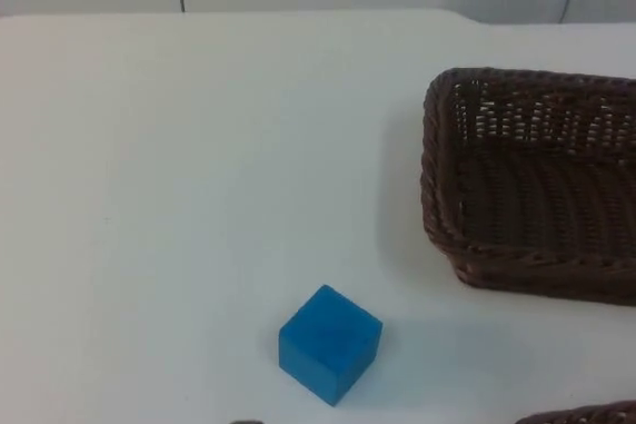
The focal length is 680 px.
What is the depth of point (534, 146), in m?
0.569
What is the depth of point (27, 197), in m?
0.565
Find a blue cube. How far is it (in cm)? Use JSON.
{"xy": [331, 344], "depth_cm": 43.1}
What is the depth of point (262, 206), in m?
0.559
